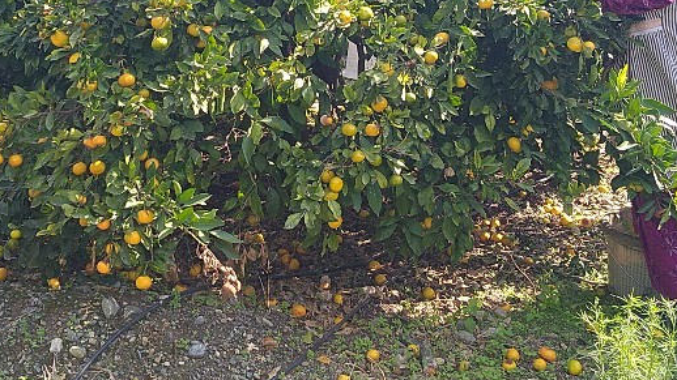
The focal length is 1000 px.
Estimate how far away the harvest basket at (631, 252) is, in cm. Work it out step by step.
Edges: (620, 209), (641, 296)
Real size: about 35.1 cm
Apparent size = sqrt((641 - 620)^2 + (296 - 209)^2) = 89 px
Depth = focal length * real size / apparent size = 1000 * 35.1 / 89 = 394.4 cm
